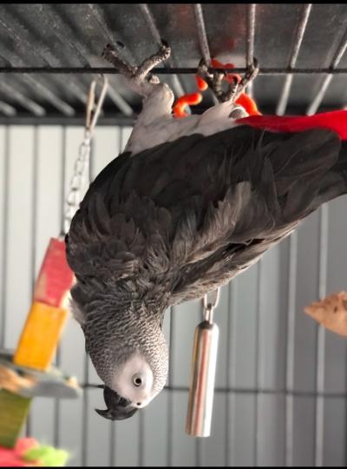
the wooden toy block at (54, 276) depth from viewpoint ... 0.753 m
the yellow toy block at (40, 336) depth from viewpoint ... 0.739 m
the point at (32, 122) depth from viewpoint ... 0.945 m
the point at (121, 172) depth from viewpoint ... 0.648 m
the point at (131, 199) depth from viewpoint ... 0.633 m
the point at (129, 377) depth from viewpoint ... 0.675 m
